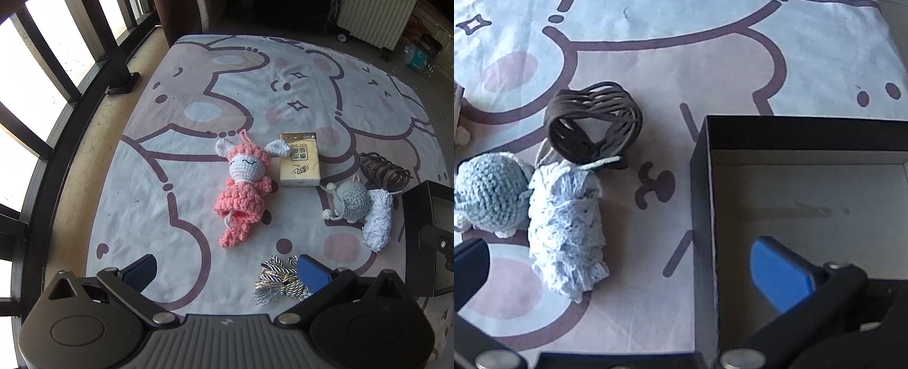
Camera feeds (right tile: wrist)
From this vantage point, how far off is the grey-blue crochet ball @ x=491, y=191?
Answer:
Approximately 23.6 cm.
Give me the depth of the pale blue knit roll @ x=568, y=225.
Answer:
Approximately 24.1 cm.
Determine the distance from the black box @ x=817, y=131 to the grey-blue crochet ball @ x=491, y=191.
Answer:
Approximately 21.6 cm.
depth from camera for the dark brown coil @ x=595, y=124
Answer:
Approximately 27.4 cm.
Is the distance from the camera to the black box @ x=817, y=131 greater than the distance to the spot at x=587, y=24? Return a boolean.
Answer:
False
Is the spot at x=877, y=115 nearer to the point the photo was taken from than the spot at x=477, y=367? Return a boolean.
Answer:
False
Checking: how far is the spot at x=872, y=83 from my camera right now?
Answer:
Approximately 37.1 cm.
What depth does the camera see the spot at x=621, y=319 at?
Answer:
Approximately 26.7 cm.
